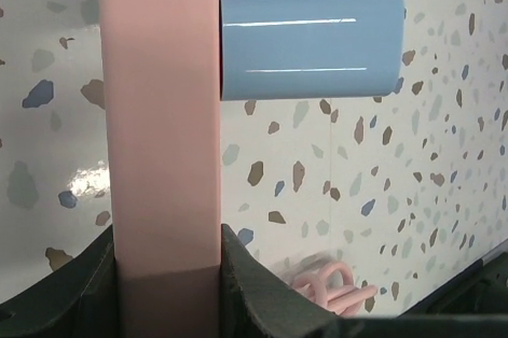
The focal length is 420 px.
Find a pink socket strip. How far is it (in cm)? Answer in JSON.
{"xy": [162, 80], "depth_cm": 9.1}
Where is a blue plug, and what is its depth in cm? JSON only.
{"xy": [310, 41], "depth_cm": 9.6}
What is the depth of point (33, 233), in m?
0.188
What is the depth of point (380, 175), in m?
0.344
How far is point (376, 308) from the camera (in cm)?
37.2
